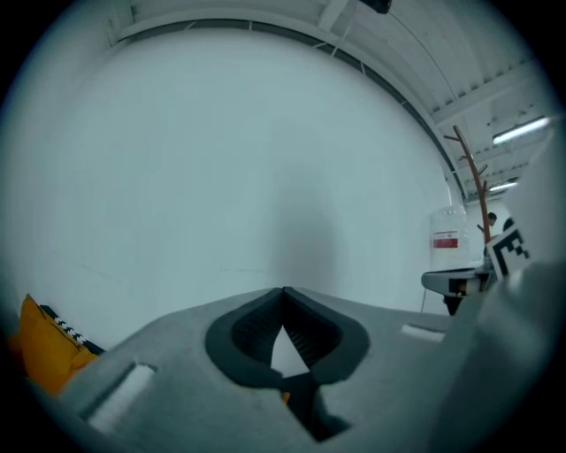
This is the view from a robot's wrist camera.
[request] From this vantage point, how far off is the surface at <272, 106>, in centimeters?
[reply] 37.9
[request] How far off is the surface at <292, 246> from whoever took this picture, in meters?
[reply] 0.339
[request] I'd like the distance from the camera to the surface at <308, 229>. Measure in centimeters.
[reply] 35.7
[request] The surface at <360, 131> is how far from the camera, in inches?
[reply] 19.5
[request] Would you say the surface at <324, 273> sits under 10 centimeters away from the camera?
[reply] Nope.
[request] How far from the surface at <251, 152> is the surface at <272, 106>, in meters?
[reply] 0.224
